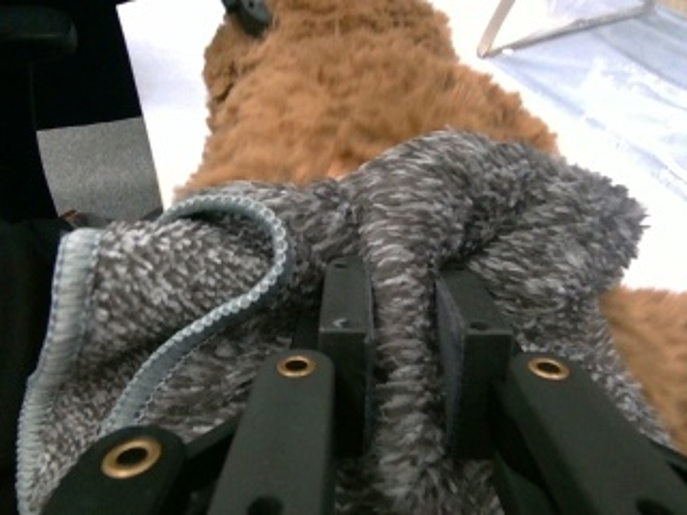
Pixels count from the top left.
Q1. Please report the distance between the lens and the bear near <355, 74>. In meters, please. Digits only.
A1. 0.189

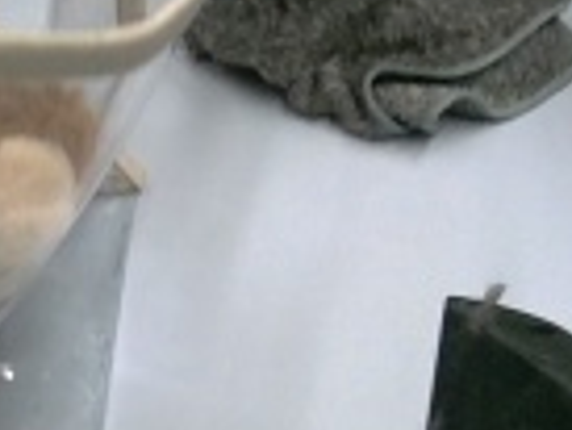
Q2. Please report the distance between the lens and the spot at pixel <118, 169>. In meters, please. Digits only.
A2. 0.410

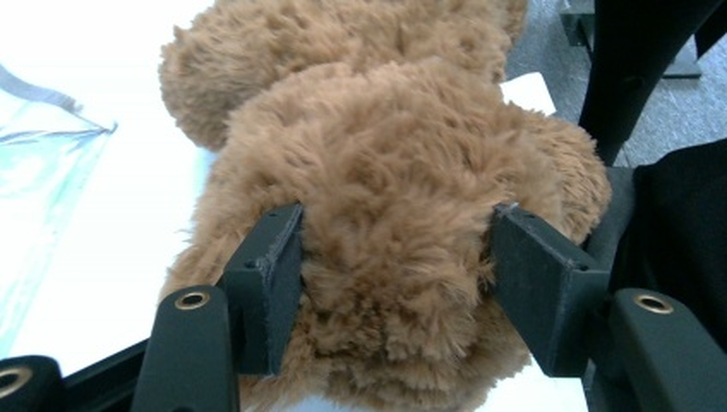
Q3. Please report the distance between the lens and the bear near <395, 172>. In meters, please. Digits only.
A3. 0.095

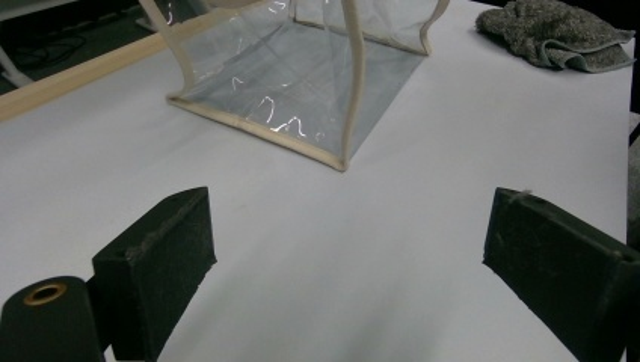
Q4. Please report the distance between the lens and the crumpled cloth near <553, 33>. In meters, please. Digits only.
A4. 0.416

